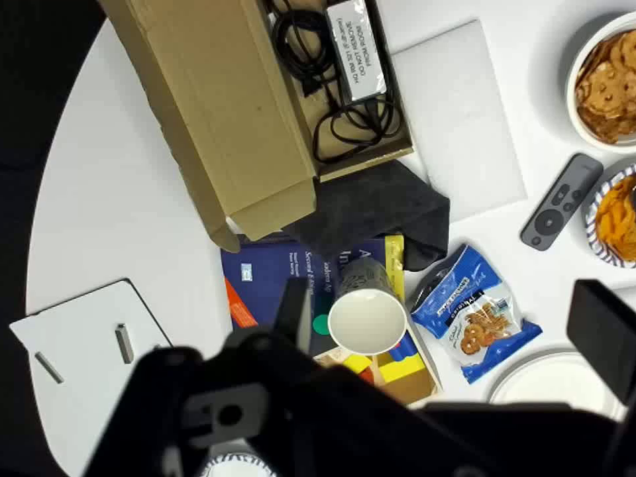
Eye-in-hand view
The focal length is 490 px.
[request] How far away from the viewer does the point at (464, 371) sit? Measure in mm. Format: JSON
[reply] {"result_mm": 704}
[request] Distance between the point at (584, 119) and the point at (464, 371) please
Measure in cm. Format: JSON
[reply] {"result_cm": 38.1}
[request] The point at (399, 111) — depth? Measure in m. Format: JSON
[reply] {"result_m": 0.579}
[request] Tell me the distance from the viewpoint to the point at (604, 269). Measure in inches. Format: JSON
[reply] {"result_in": 26.0}
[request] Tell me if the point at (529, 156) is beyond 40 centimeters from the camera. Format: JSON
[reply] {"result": true}
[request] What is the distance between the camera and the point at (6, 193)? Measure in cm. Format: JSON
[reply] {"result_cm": 150.2}
